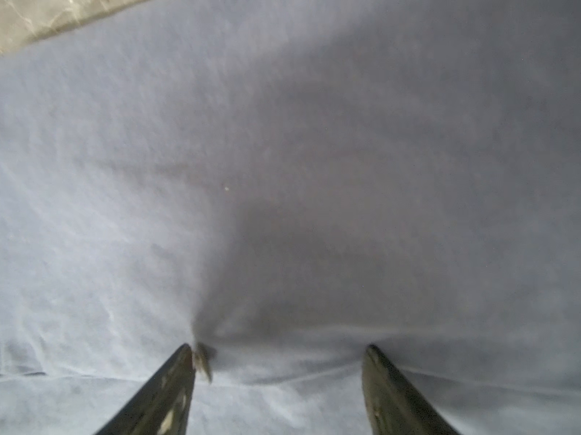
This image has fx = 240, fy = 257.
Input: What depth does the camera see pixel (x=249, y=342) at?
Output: Depth: 10.9 centimetres.
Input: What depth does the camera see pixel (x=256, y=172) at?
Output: Depth: 9.2 centimetres.
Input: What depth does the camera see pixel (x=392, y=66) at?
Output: Depth: 7.7 centimetres.
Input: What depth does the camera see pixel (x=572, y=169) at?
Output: Depth: 7.3 centimetres.
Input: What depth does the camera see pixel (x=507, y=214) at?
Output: Depth: 7.8 centimetres.
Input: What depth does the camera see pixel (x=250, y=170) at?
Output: Depth: 9.3 centimetres.
